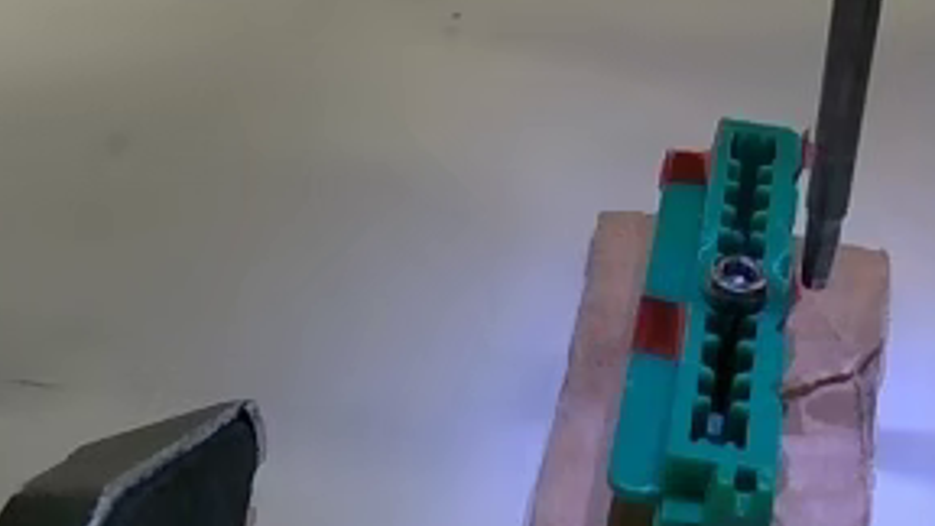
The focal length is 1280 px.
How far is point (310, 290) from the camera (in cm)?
12.7
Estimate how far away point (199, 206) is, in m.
0.136
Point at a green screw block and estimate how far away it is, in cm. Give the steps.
Pixel: (699, 423)
Endpoints: (630, 358), (782, 373)
Apparent size = sqrt((782 - 630)**2 + (373 - 358)**2) = 153 px
Actual size ~ 1.2 cm
Depth = focal length * actual size / apparent size = 1280 * 1.2 / 153 = 10.0 cm
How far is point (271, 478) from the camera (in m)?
0.110
